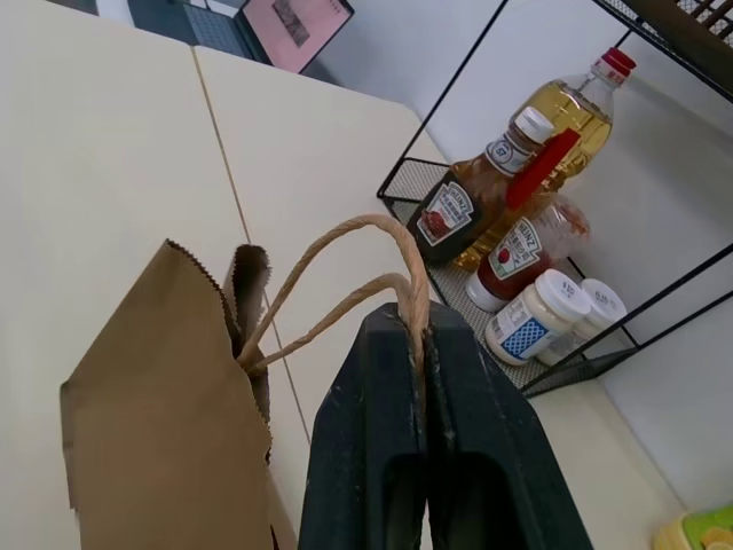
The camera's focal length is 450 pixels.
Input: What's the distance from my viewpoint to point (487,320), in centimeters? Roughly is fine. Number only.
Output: 54
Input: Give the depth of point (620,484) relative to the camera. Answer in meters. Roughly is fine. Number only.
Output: 0.48
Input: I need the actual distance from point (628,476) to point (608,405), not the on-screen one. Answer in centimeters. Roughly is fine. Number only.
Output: 9
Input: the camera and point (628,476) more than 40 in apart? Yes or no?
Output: No.
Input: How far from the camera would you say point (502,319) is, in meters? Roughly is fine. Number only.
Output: 0.49
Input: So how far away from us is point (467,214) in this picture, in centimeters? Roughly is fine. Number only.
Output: 51
